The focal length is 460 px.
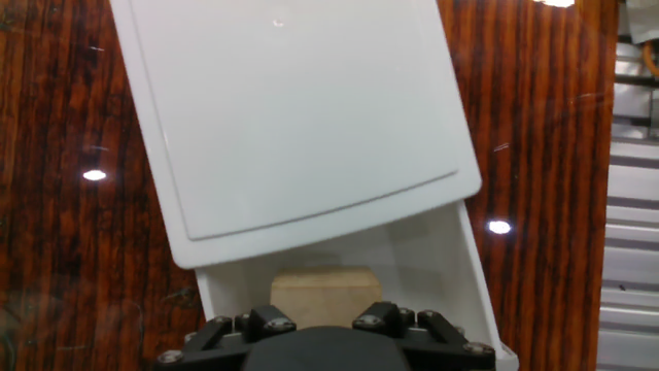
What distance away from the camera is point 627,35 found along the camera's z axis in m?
0.484

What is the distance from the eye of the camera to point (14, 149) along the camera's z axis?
19.55 inches

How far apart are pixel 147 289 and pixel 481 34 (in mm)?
439

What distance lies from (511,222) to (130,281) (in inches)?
15.80

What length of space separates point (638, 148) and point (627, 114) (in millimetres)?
37

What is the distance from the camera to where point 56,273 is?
19.43 inches

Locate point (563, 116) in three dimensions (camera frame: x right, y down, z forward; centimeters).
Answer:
(23.8, -6.6, 48.1)

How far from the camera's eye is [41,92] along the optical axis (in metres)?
0.499

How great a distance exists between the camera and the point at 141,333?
0.489 meters

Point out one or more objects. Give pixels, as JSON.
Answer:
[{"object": "block", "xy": [321, 285]}]

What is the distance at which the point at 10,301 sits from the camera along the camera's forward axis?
1.608 ft

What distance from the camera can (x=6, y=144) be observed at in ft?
1.627

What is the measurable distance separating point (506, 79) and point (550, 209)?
0.463ft

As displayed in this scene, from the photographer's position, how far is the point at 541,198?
18.86 inches

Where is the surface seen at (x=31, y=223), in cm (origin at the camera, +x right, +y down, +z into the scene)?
(-31.9, 4.4, 49.5)
